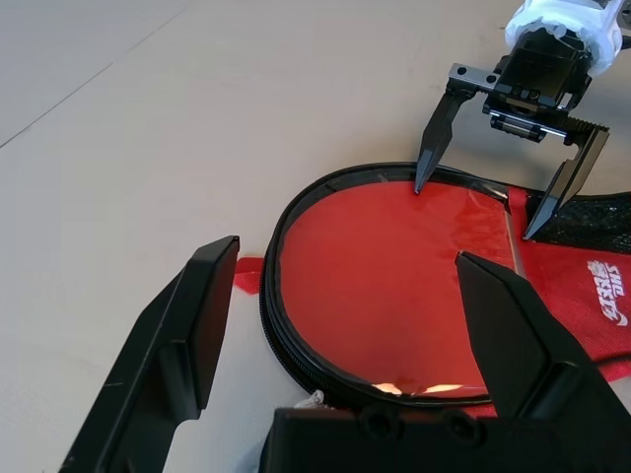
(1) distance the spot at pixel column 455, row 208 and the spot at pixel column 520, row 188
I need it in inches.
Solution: 1.9
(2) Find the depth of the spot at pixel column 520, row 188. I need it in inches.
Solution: 10.7
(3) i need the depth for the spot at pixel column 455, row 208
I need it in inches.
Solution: 10.6
